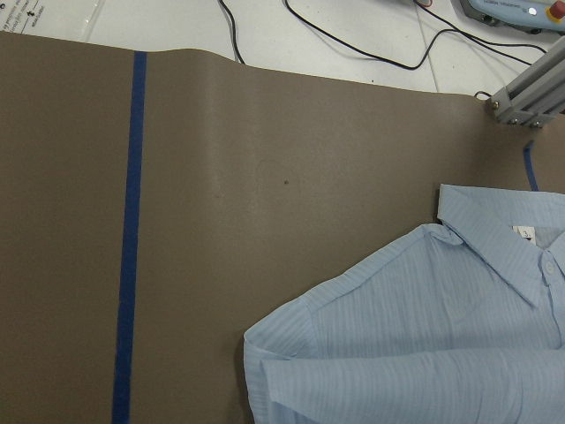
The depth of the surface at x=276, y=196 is 335mm.
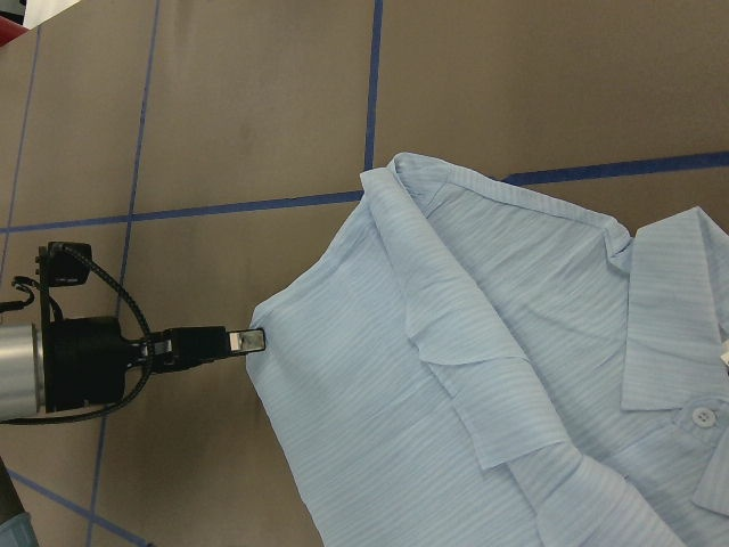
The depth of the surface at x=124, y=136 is 750mm.
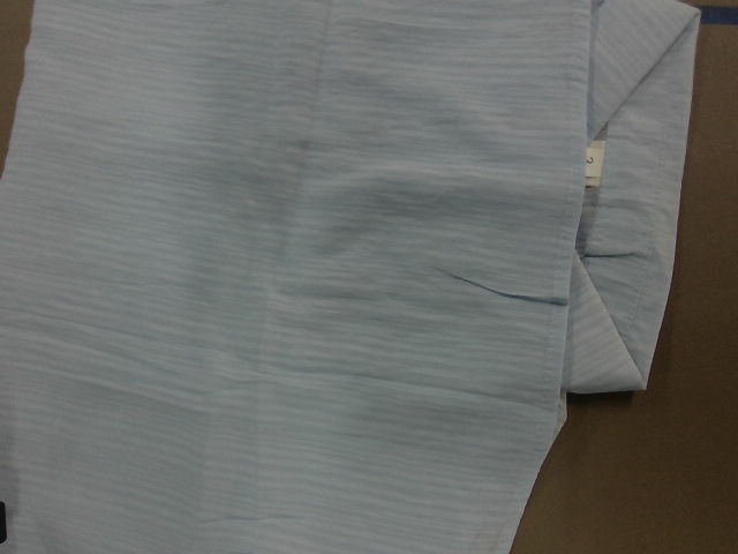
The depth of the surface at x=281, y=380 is 290mm.
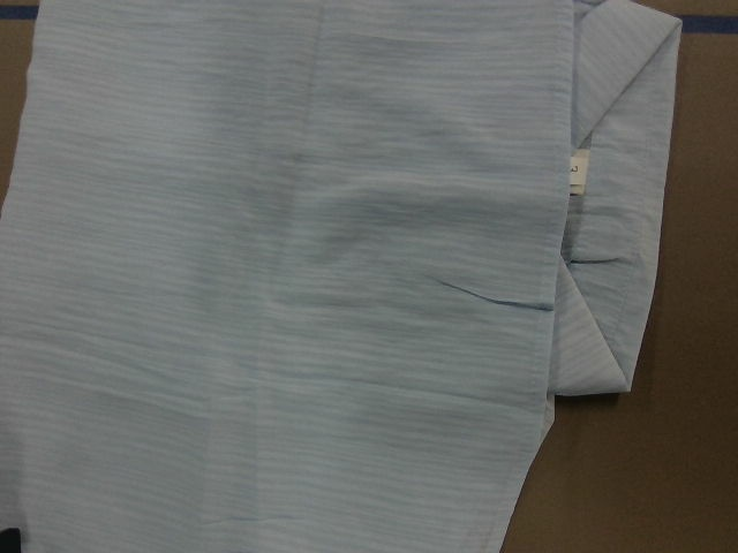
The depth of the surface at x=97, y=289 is 322mm.
